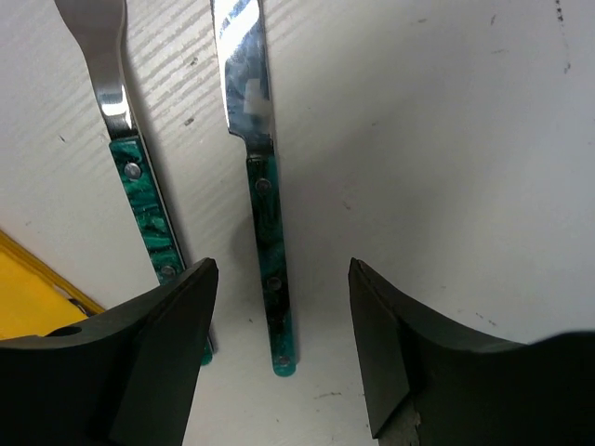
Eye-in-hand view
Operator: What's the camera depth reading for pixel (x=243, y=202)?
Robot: 0.157 m
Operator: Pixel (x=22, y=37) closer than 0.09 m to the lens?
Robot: No
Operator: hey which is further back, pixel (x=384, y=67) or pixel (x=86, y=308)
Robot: Pixel (x=86, y=308)
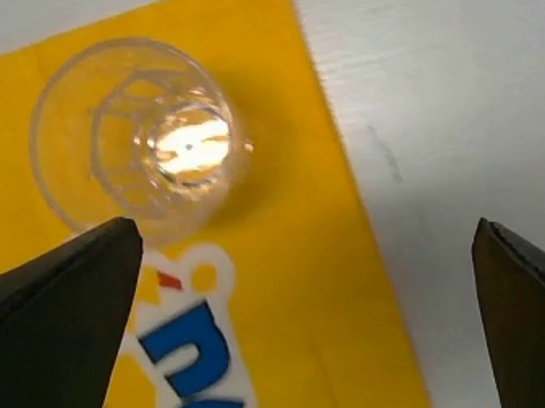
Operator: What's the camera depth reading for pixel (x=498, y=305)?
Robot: 0.127 m
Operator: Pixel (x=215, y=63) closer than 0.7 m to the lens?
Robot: Yes
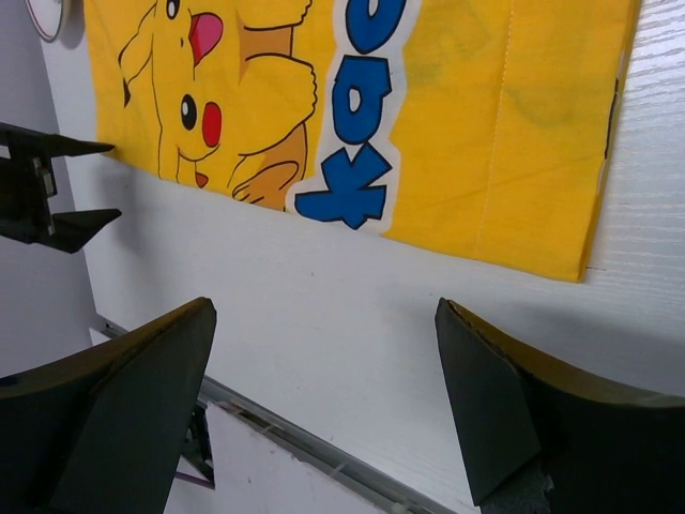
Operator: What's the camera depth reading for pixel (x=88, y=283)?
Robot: 0.753 m
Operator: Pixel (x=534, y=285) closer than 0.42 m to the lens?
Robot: Yes
